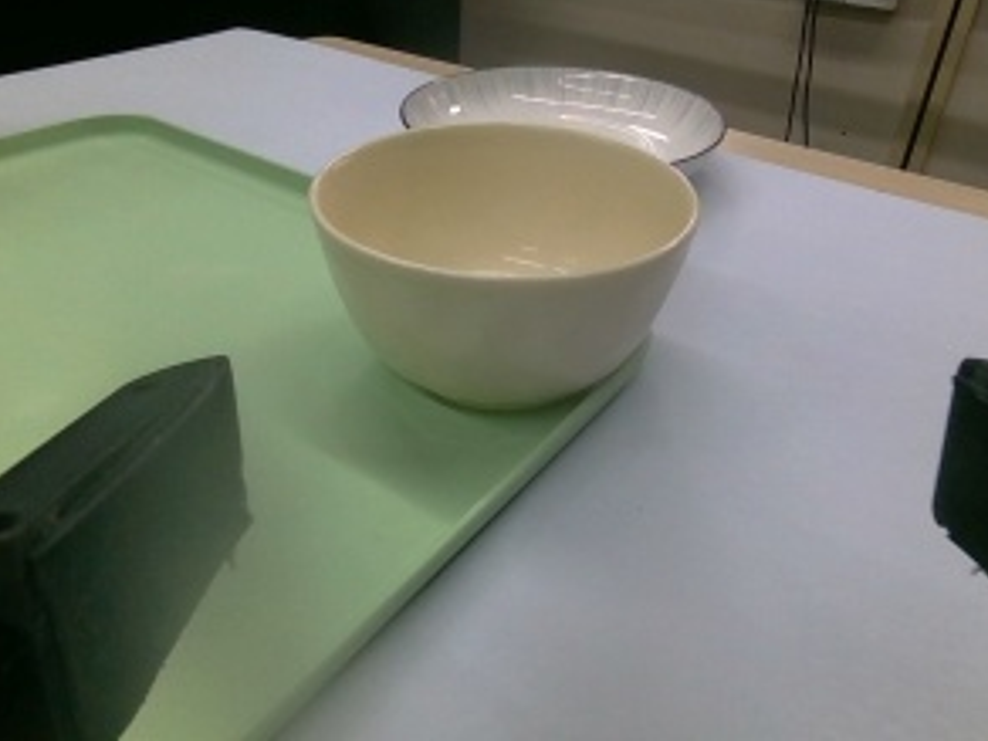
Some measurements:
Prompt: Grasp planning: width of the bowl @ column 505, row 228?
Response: 10.0 centimeters

